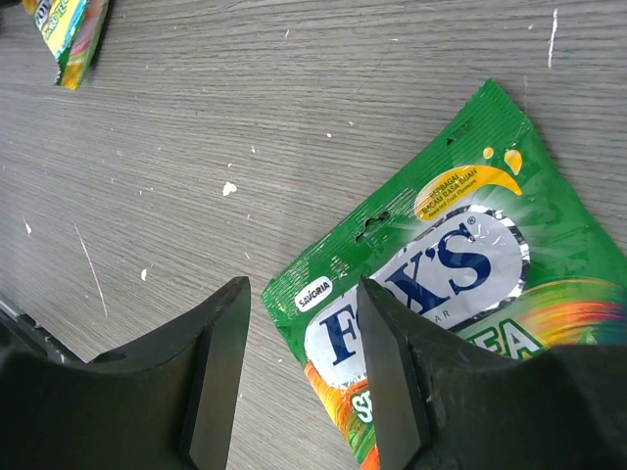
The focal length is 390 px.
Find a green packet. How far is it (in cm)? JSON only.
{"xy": [477, 235], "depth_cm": 12.2}
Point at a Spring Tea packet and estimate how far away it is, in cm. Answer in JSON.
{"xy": [69, 23], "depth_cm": 24.1}
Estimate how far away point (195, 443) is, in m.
0.080
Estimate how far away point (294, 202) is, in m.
0.185
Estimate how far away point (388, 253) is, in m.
0.146
